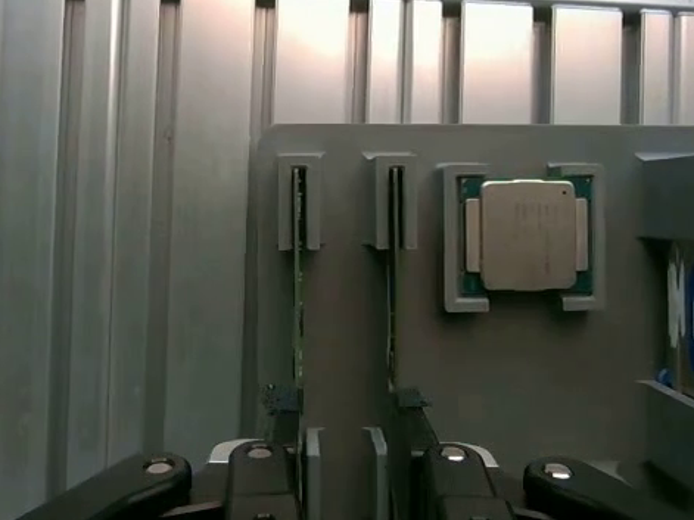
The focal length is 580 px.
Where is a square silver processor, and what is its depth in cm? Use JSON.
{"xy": [528, 215], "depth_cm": 22.6}
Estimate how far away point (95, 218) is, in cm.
24.0
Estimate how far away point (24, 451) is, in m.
0.236
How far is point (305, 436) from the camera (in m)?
0.228
